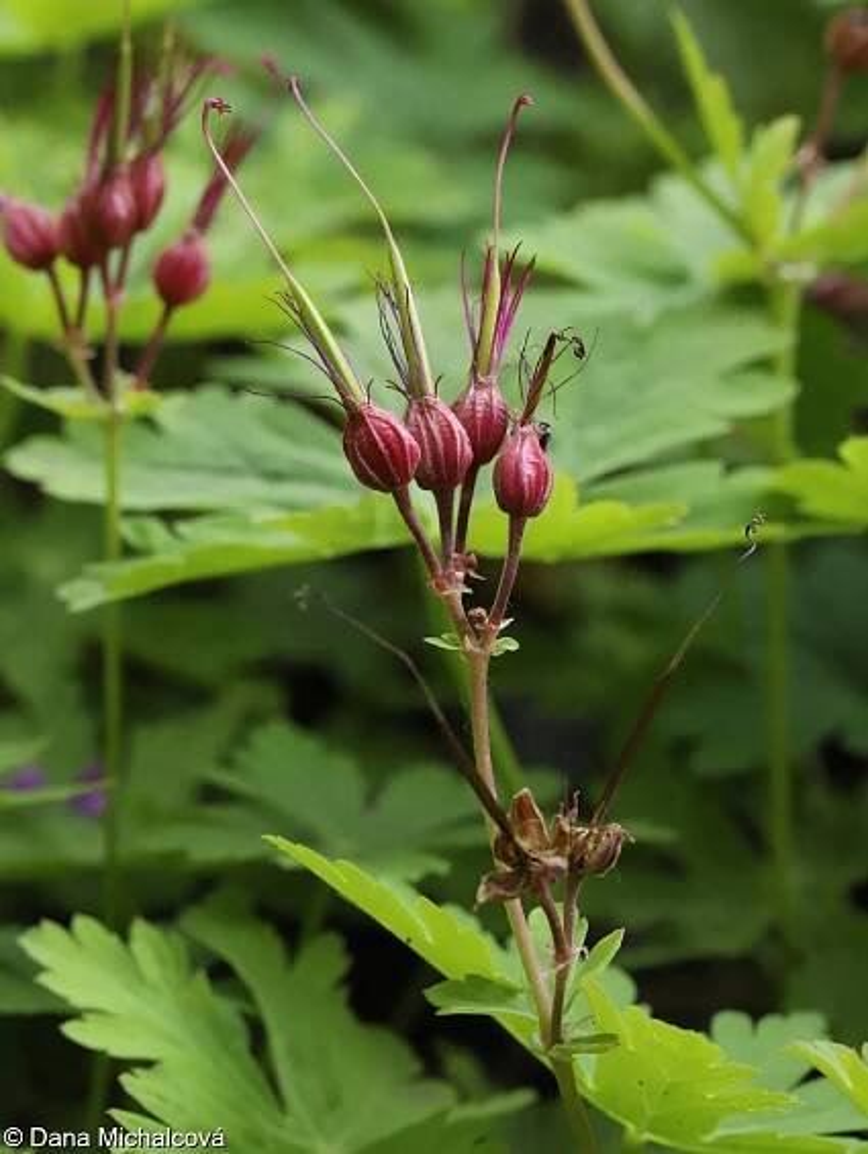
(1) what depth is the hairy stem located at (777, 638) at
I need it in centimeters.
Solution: Approx. 38.4 cm.
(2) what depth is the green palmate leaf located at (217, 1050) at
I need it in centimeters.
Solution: Approx. 30.2 cm.
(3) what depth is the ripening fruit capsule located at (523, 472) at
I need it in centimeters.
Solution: Approx. 26.0 cm.
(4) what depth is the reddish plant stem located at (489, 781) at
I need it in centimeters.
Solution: Approx. 25.9 cm.
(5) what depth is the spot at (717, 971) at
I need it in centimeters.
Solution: Approx. 42.1 cm.
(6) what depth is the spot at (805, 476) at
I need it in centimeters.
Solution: Approx. 33.6 cm.
